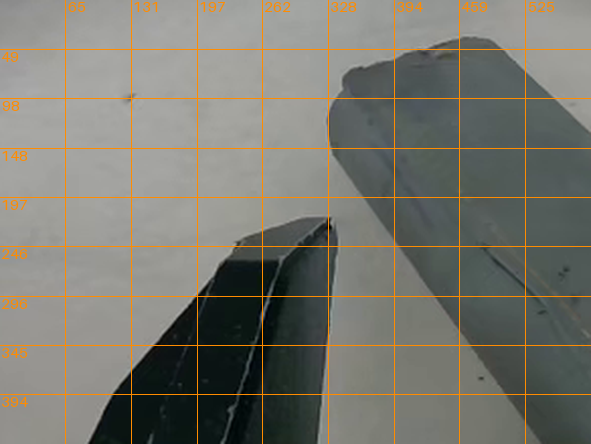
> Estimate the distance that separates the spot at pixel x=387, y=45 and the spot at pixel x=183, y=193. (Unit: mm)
~82 millimeters
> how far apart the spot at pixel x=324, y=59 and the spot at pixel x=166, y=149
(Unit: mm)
~57 millimeters
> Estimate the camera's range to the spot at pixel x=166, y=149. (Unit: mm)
~225 millimeters
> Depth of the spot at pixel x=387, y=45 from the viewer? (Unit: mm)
~248 millimeters
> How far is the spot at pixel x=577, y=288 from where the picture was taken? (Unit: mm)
~149 millimeters
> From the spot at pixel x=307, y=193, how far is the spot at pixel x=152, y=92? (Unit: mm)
~61 millimeters
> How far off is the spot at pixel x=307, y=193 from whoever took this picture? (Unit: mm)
~211 millimeters
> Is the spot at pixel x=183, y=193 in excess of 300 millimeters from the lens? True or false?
false
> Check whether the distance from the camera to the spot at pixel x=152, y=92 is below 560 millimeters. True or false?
true
